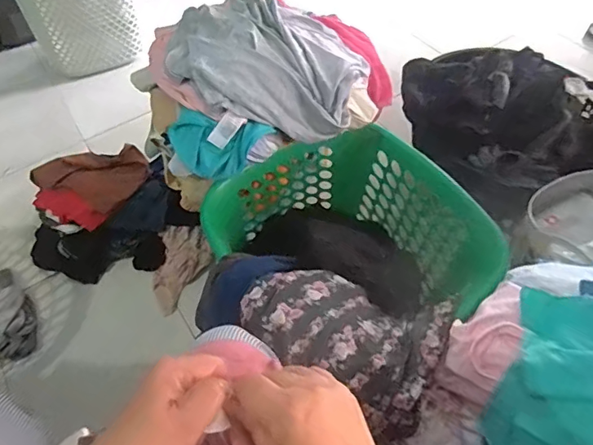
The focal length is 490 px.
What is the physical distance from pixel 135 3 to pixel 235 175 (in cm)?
95.4

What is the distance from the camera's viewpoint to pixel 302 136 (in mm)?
821

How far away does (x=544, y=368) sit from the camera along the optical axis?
0.647 m

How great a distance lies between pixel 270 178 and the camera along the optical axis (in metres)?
0.924

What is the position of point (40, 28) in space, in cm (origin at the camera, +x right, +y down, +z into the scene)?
(-91.7, -68.9, 158.5)

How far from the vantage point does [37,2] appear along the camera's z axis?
1303mm

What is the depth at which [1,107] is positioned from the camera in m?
1.491

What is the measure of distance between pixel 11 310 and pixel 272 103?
781mm

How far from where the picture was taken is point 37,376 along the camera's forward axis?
1.071 metres

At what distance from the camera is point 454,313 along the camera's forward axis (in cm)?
74.3

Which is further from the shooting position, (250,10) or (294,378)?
(250,10)

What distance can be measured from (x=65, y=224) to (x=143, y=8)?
0.812m

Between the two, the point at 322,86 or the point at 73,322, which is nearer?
the point at 322,86

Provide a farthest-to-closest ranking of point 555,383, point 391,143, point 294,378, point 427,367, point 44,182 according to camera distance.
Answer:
point 44,182 → point 391,143 → point 427,367 → point 555,383 → point 294,378

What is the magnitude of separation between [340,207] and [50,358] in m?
0.726

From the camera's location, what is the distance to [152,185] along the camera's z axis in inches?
46.50

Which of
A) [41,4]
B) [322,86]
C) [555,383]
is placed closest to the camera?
[555,383]

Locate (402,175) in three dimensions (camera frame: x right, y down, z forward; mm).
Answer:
(188, -91, 939)

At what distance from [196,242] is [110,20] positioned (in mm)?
822

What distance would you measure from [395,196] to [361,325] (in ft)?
1.135

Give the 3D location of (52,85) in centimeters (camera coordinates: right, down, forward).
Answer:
(-82.9, -46.3, 153.6)

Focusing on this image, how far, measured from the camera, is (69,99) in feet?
4.942
